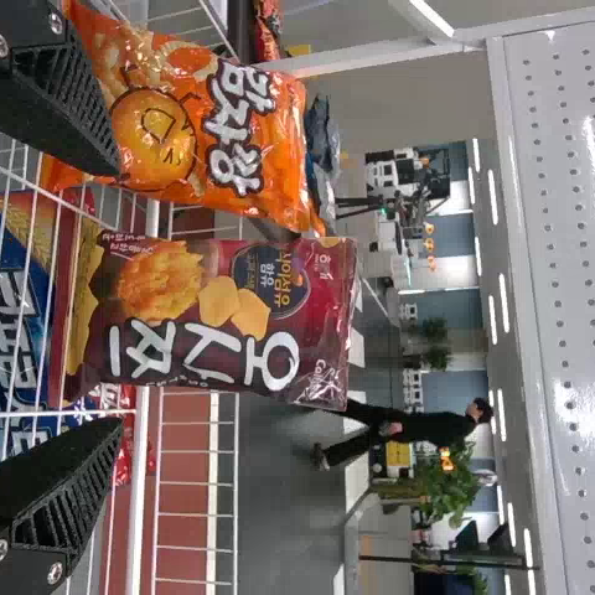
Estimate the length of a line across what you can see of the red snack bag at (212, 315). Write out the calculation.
Physical span ≈ 22.4 cm
Opposite edges: (77, 308), (350, 324)
Apparent span = √((350 - 77)² + (324 - 308)²) = 273 px
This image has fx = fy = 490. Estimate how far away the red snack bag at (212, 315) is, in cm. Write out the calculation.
Depth = focal length × physical span / apparent span = 490 × 22.4 / 273 = 40.2 cm
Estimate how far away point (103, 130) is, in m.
0.138
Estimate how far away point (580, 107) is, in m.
0.423
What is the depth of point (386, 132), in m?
2.426
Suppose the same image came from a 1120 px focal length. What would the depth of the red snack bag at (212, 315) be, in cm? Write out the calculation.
Depth = focal length × physical span / apparent span = 1120 × 22.4 / 273 = 91.9 cm
